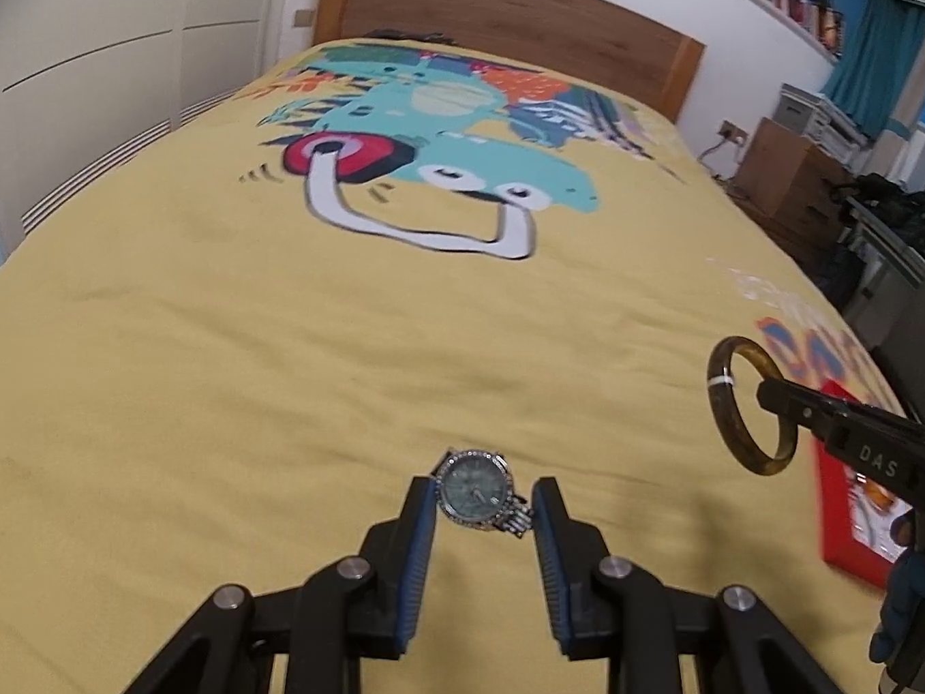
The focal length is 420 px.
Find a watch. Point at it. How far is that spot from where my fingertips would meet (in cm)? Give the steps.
Where the fingertips would meet: pixel (484, 488), depth: about 13.1 cm
Watch: pixel (481, 493), depth: about 11.7 cm
Ahead = object depth - fingertip depth = 11.7 - 13.1 = -1.4 cm
Right of the fingertips: about -0.1 cm
Down from the fingertips: about -0.2 cm
Straight-line distance = sqrt(ahead^2 + right^2 + down^2) = sqrt((-1.4)^2 + (-0.1)^2 + (-0.2)^2) = 1.4 cm
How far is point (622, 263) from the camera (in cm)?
42.1
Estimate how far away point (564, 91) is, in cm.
108.3
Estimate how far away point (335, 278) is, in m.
0.310
